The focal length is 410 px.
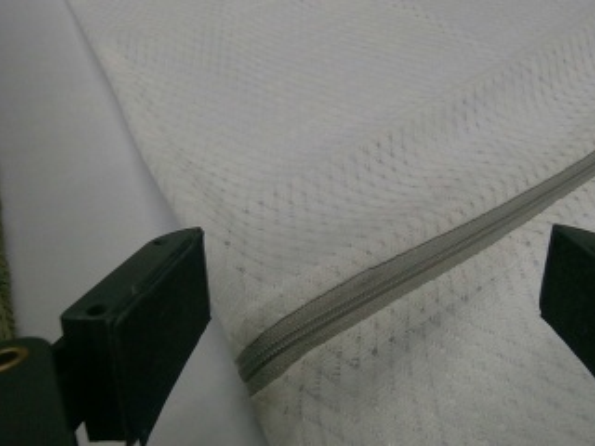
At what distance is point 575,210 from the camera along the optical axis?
0.488 ft

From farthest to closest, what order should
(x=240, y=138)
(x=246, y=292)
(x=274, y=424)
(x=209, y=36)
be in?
(x=209, y=36) > (x=240, y=138) > (x=246, y=292) > (x=274, y=424)

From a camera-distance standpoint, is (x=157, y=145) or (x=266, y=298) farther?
(x=157, y=145)

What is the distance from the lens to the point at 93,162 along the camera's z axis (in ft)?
0.65

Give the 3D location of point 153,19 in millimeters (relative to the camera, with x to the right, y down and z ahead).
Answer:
(-97, -138, 281)

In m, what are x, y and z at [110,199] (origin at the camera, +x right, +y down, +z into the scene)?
(-0.080, -0.010, 0.182)

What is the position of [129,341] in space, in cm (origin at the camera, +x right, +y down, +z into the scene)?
(-2.7, 1.9, 6.8)

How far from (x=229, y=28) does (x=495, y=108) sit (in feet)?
0.57

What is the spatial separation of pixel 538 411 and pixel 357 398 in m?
0.05

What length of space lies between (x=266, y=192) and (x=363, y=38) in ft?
0.43

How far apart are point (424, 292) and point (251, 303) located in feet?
0.20

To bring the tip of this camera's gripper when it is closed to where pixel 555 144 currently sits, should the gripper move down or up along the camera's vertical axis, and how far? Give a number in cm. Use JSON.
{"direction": "up", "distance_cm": 4.3}

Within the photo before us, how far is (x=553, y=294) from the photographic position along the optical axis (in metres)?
0.09

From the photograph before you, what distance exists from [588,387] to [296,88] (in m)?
0.18

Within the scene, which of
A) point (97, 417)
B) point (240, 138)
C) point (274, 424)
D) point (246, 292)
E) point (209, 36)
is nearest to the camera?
point (97, 417)

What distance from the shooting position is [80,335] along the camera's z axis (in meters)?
0.06

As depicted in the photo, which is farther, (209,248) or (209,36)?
(209,36)

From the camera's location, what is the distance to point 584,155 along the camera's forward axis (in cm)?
16.4

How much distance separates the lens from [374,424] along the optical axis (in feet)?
0.38

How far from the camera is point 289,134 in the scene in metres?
0.20

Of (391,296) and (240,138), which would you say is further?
(240,138)

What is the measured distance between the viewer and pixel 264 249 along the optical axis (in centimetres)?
15.6

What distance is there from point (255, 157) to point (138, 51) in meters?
0.13

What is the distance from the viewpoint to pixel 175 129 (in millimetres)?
207

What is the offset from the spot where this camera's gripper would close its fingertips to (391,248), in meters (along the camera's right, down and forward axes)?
(0.015, 0.002, 0.033)

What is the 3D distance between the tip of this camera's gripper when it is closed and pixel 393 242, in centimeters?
3.8

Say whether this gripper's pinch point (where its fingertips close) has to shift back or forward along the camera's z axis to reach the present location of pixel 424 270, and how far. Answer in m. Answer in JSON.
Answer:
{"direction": "forward", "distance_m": 0.029}
